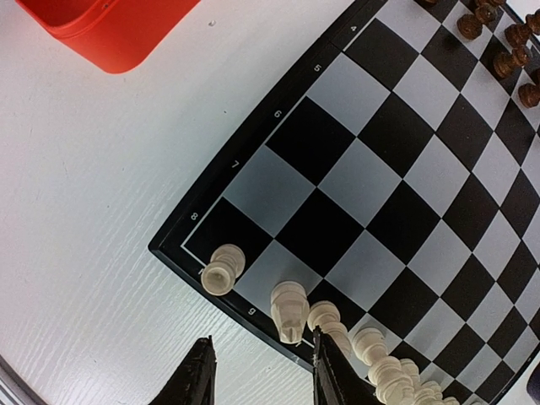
Lining the jaws up with the board at (253, 139) requires a translation of 0.1 inches to the left and 2.2 inches up.
Looking through the camera, the board at (253, 139) is about 5.3 inches away.
